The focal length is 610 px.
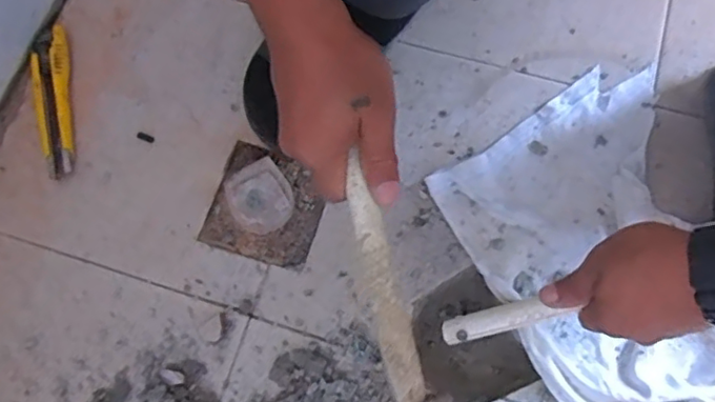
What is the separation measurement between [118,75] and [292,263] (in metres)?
0.263

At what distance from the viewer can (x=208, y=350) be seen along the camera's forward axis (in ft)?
1.757

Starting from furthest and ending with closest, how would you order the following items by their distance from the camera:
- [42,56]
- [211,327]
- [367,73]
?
[42,56], [211,327], [367,73]

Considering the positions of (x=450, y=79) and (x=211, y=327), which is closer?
(x=211, y=327)

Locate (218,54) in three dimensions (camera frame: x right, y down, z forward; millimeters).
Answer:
(-141, -149, 608)

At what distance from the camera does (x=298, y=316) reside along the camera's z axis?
54.0 cm

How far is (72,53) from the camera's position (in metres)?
0.611

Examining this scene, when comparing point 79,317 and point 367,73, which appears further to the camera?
point 79,317

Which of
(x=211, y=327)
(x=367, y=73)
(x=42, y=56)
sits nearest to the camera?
(x=367, y=73)

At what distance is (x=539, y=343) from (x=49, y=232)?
1.494ft

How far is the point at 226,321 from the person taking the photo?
21.29 inches

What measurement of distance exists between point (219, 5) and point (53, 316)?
13.38 inches

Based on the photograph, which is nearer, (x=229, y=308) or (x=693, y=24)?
(x=229, y=308)

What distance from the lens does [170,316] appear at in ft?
1.787

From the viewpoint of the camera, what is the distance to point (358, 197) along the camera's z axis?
1.304 ft

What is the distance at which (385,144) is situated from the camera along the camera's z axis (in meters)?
0.384

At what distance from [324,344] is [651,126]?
14.18 inches

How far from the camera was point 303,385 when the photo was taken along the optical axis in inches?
20.39

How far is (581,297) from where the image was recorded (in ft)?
1.485

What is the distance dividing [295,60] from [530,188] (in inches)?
11.10

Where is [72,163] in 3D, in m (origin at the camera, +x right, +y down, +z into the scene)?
(-0.272, -0.036, 0.575)

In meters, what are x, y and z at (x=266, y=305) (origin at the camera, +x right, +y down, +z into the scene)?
(-0.081, 0.092, 0.544)

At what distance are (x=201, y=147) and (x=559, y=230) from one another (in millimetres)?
340
